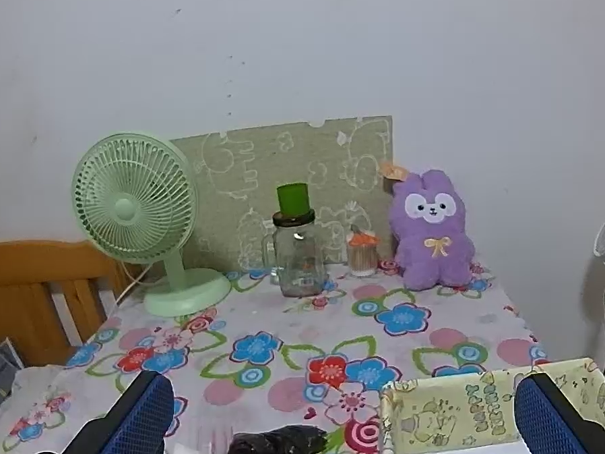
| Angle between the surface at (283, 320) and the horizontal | 0° |
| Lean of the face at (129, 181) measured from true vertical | 6° |
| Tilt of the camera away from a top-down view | 73° |
